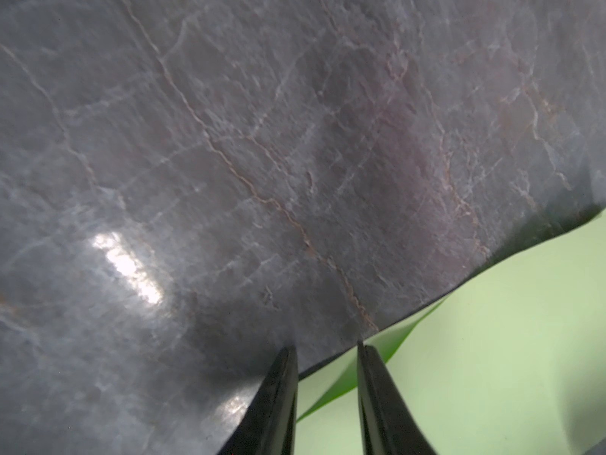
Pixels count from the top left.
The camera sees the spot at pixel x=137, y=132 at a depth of 3.0 inches.
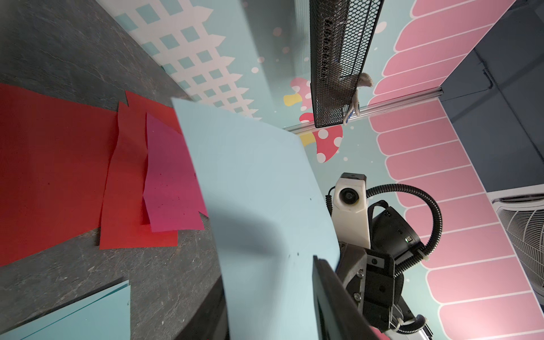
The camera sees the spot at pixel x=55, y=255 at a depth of 7.5 inches.
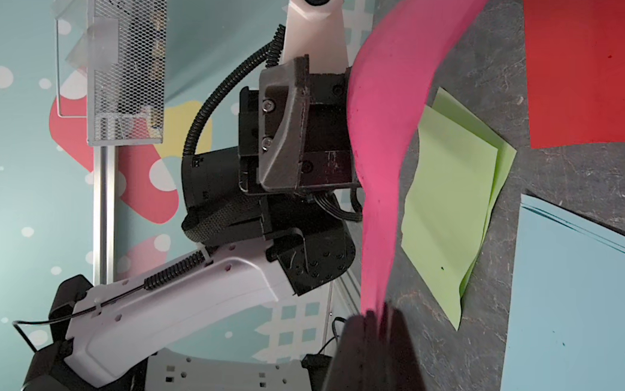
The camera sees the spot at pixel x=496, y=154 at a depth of 14.8 inches.
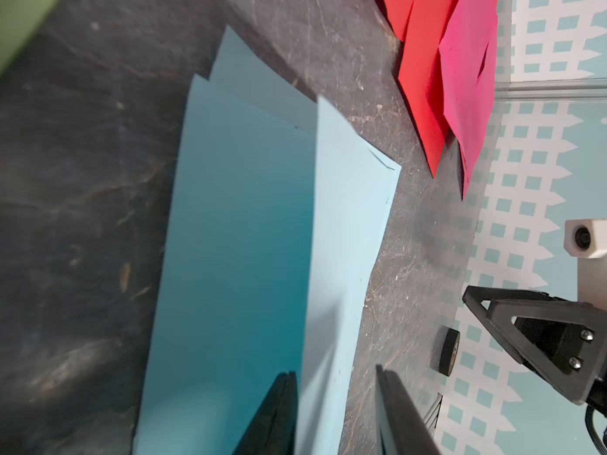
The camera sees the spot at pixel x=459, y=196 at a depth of 16.1 inches.
